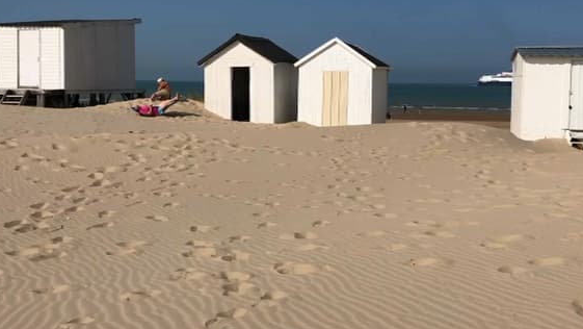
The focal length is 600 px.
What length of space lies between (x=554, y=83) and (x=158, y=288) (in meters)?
16.8

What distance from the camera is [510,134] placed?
701 inches

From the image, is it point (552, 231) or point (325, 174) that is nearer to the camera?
point (552, 231)

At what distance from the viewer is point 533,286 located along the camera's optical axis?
4901mm

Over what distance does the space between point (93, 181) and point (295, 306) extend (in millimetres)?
6144

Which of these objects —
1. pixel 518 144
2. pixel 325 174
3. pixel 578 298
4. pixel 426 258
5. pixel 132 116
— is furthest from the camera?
pixel 132 116

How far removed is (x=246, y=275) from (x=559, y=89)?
1627 cm

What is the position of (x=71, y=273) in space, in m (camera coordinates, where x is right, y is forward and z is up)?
(-2.04, 5.66, -1.00)

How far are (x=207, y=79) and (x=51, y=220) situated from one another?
16780 millimetres

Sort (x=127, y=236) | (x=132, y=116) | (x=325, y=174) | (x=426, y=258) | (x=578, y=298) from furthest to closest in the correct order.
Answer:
1. (x=132, y=116)
2. (x=325, y=174)
3. (x=127, y=236)
4. (x=426, y=258)
5. (x=578, y=298)

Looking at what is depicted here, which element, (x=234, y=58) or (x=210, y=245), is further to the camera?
(x=234, y=58)

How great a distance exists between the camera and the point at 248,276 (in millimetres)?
5441

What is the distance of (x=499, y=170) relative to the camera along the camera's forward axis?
11343 mm

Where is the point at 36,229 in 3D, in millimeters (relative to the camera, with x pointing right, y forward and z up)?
(-3015, 7223, -766)

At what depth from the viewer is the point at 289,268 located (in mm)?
5644

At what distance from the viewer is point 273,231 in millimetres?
7110

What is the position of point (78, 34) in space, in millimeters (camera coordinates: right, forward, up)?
(-8684, 24495, 5279)

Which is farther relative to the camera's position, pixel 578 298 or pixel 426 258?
pixel 426 258

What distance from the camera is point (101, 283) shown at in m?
5.36

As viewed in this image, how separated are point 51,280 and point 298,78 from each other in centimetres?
1799

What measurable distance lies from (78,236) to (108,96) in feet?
75.6

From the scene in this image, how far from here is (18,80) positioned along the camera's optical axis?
989 inches

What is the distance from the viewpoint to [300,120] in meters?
22.1
